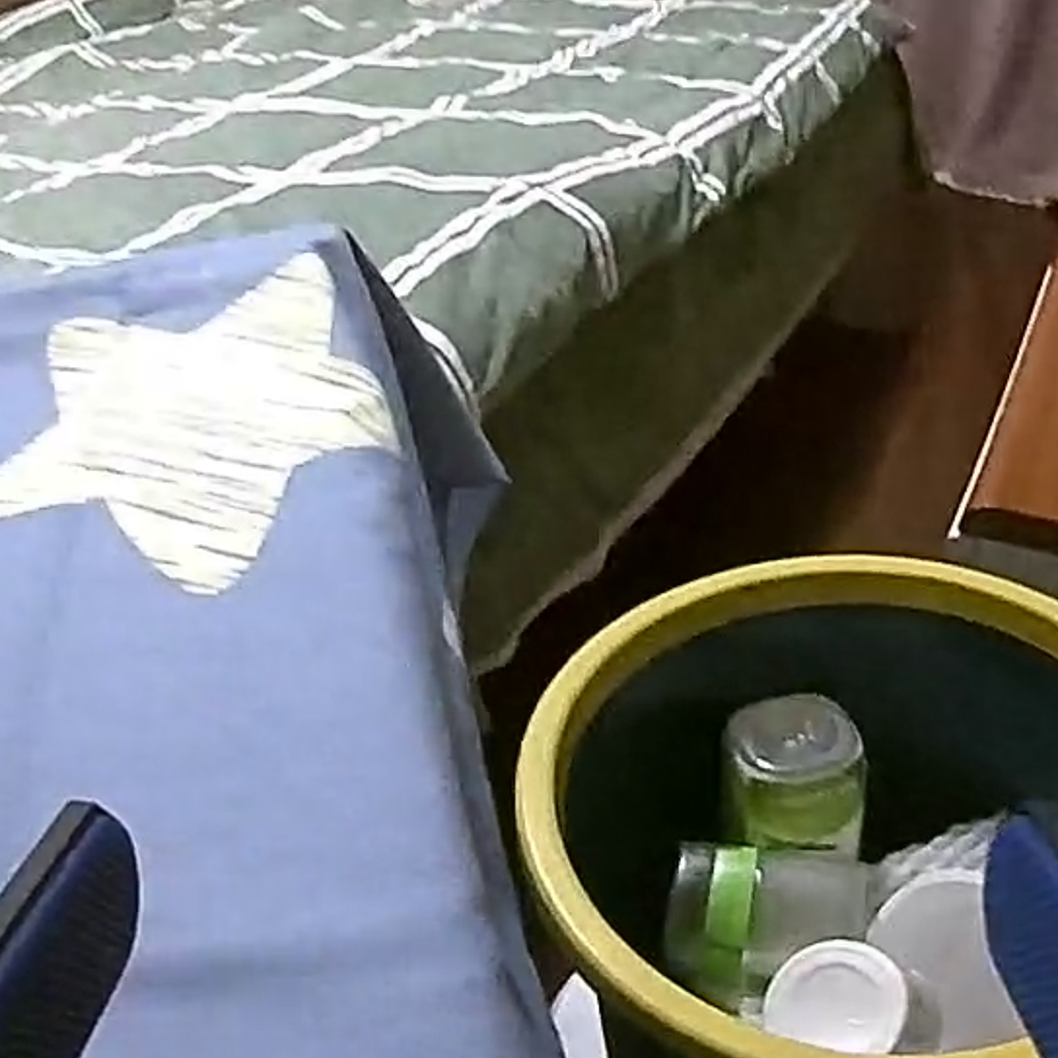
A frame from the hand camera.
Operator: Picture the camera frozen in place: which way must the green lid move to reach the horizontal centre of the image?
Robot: left
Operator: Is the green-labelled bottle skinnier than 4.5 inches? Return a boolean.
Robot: true
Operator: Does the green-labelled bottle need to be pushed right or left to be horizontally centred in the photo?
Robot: left
